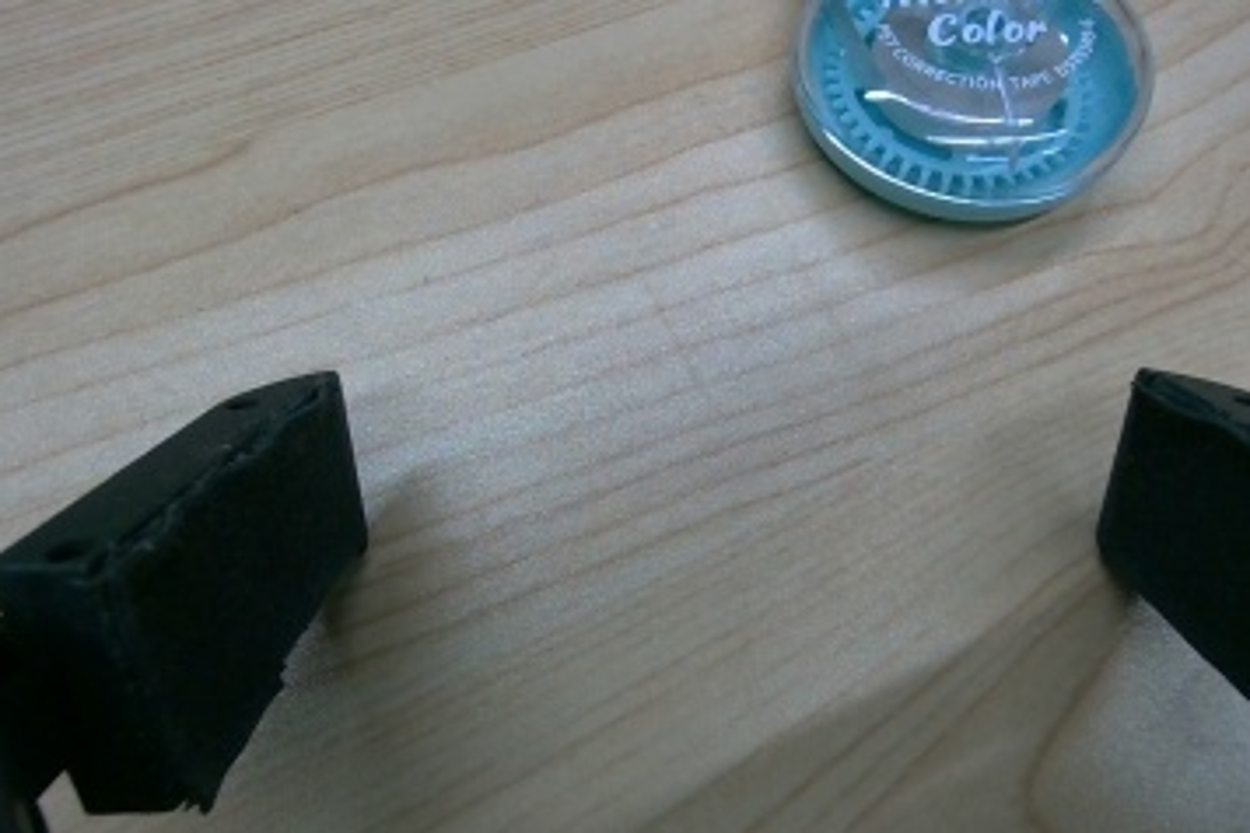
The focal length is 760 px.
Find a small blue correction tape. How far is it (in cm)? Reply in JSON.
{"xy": [971, 96], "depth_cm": 10.6}
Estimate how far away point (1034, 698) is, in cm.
8.9
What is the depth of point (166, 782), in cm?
5.7
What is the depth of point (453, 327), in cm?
10.6
